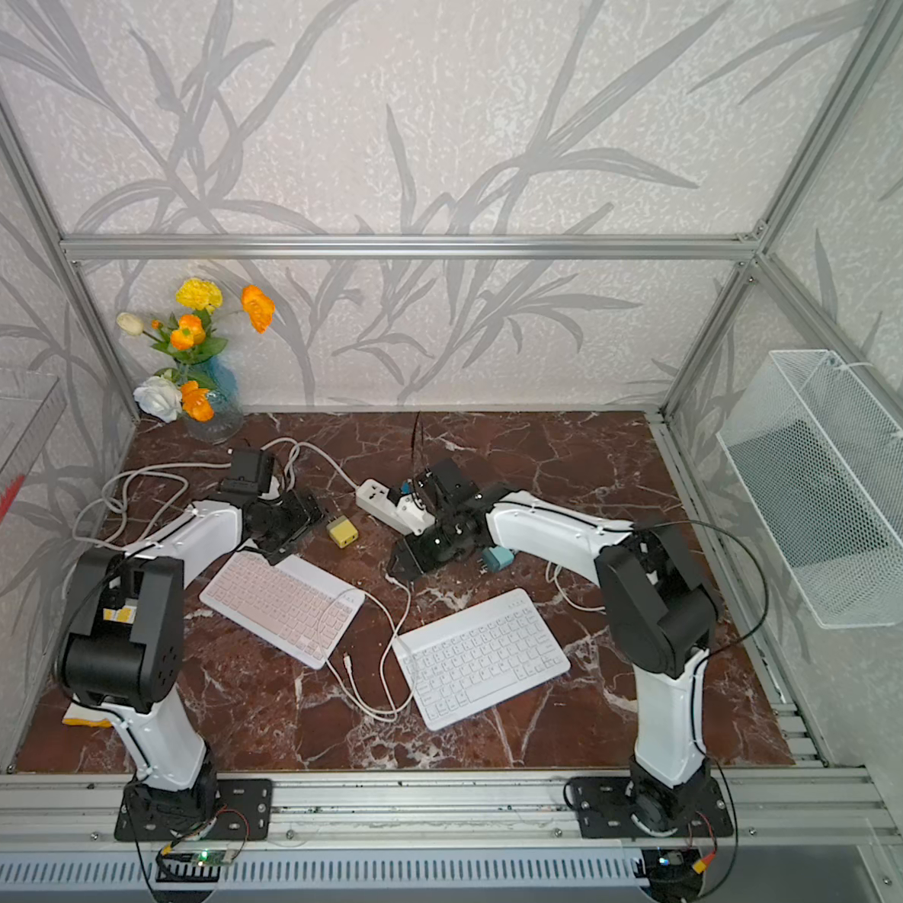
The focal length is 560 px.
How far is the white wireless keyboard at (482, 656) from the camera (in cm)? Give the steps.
Actual size ≈ 14.7 cm
Endpoints: (462, 611), (501, 702)
Size in pixels = √((501 − 462)² + (702 − 611)²) = 99 px
Depth = focal length × actual size / size in pixels = 560 × 14.7 / 99 = 83.2 cm
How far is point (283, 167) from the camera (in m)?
0.882
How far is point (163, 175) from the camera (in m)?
0.890
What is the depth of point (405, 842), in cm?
73.7
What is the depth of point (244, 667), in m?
0.878
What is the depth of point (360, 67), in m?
0.778
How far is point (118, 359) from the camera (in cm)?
114.1
